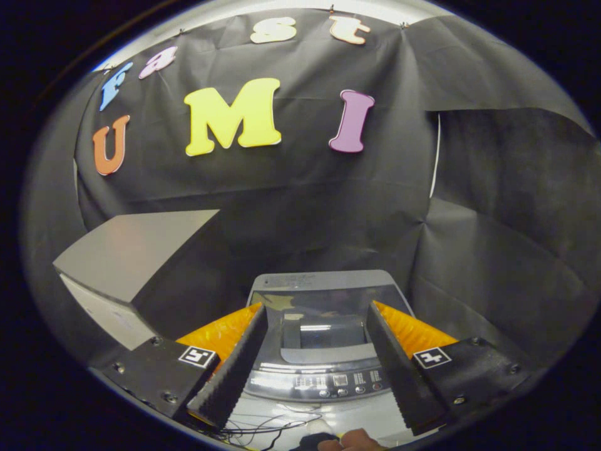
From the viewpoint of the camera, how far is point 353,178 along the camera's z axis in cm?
74.9

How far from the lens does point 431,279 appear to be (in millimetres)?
654

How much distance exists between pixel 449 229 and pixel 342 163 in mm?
493

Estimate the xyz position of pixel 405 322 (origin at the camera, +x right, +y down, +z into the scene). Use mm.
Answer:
(65, 71, 102)

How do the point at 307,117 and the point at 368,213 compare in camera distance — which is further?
the point at 368,213

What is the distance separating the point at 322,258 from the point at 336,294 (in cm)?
47.4

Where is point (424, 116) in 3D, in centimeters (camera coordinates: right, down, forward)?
(45.5, -48.8, 54.7)

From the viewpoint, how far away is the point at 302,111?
592 millimetres

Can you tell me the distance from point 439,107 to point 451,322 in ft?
3.030

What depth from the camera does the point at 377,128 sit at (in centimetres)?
64.5

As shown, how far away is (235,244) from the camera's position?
83.1 cm

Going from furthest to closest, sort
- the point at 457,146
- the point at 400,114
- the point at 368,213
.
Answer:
the point at 368,213 → the point at 400,114 → the point at 457,146

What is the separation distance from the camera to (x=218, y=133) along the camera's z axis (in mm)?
587

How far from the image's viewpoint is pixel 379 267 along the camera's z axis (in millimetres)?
866

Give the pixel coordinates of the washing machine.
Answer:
(322, 339)

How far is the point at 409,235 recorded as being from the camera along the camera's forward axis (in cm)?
74.7

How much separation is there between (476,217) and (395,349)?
665 millimetres

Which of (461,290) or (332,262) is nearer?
(461,290)
